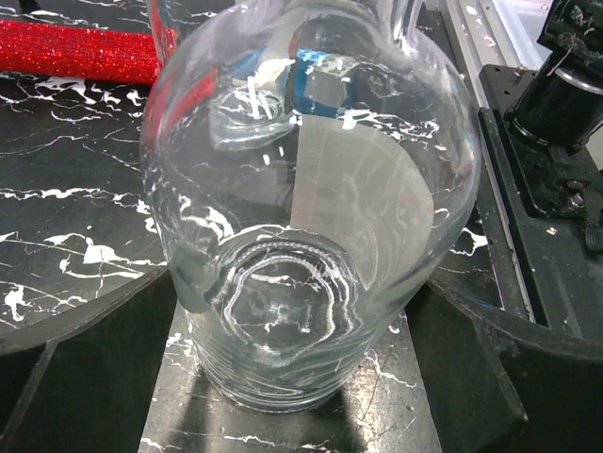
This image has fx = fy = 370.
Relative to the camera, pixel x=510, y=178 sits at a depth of 30.0cm.
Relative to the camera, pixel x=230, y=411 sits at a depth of 18.2cm.
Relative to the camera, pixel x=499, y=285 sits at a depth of 24.2cm.
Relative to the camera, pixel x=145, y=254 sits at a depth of 22.9cm.
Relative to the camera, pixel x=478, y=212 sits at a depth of 27.4cm.
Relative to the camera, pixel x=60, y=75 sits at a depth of 30.9cm.
